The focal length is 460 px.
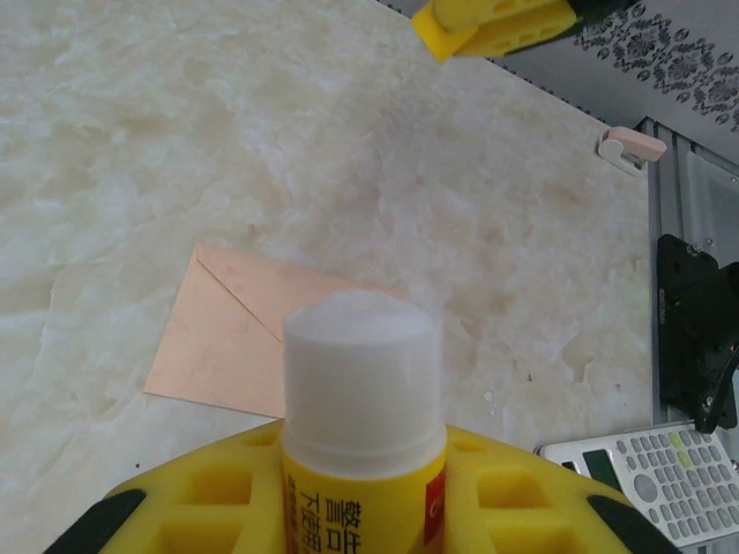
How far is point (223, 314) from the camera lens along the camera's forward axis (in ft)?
1.01

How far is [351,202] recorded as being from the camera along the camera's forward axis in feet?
1.28

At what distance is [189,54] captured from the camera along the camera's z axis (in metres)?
0.42

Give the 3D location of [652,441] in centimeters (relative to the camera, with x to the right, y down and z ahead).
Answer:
(22.2, 12.3, 34.3)

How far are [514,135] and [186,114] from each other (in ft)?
1.12

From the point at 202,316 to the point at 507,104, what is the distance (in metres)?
0.43

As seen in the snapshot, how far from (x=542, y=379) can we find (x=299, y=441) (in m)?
0.34

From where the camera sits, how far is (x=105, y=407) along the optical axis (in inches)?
10.34

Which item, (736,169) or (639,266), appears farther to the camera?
(736,169)

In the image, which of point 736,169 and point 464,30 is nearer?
point 464,30

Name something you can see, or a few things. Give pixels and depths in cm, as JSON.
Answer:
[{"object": "yellow glue stick", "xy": [365, 392], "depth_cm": 6.0}]

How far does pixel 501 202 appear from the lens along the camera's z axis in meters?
0.45

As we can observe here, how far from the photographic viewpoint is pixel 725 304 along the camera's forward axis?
38.3 cm

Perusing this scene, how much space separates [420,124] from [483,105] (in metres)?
0.10

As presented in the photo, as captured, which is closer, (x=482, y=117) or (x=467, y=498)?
(x=467, y=498)

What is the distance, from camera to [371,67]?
19.19 inches

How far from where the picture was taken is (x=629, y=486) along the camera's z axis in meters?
0.32

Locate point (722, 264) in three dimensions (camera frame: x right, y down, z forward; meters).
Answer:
(0.403, -0.018, 0.502)
